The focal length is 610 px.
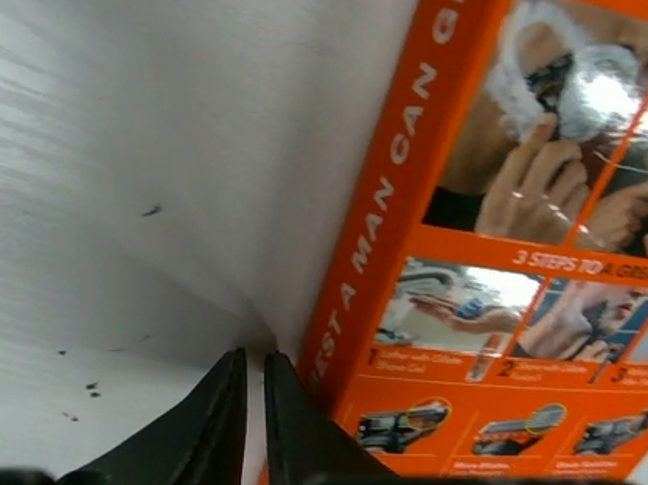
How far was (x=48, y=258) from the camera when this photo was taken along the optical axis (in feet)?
0.402

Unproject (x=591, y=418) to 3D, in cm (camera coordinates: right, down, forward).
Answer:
(6.6, 4.3, 15.1)

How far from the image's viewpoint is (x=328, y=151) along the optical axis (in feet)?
0.413

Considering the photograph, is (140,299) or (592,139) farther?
(140,299)

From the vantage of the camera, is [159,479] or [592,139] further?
[592,139]

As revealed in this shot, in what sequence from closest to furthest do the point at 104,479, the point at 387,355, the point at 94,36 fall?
1. the point at 104,479
2. the point at 94,36
3. the point at 387,355

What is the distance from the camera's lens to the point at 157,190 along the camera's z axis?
0.121m

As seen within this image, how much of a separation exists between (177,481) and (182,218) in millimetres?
66

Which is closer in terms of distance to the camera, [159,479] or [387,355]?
[159,479]

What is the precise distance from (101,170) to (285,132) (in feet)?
0.119

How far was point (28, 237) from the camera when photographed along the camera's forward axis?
0.119 m

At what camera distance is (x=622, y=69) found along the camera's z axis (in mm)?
103

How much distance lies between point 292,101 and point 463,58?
0.112 feet

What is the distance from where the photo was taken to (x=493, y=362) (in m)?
0.132

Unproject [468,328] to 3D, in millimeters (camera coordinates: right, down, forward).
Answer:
(29, 18, 125)

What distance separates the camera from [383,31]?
0.381 ft

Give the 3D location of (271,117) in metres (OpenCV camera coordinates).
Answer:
(-0.010, -0.024, 0.119)

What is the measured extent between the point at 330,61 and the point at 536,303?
6.3 centimetres

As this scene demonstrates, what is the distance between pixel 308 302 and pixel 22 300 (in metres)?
0.064

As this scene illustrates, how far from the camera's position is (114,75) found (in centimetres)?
10.8

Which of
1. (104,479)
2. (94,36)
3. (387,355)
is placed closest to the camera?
(104,479)

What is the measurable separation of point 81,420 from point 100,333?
0.029 metres

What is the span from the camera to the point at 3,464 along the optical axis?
0.148 meters
